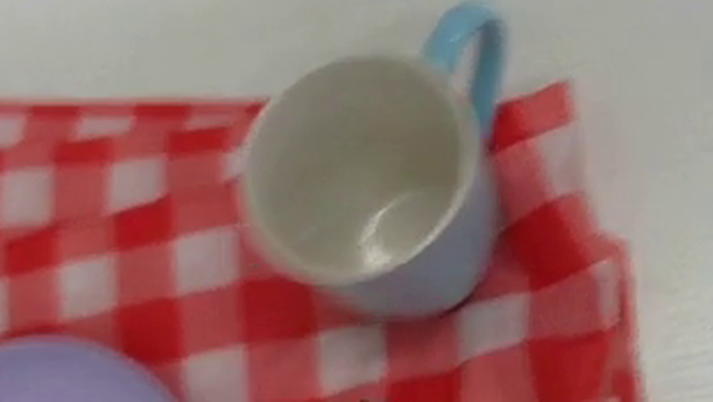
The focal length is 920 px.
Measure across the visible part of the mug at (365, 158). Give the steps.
True size ≈ 8.3 cm
Edges: (244, 155), (488, 162)
Size in the image = √((488 − 244)² + (162 − 155)²) = 244 px
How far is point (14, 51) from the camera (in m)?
0.493
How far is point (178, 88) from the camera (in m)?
0.457
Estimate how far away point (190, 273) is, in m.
0.420
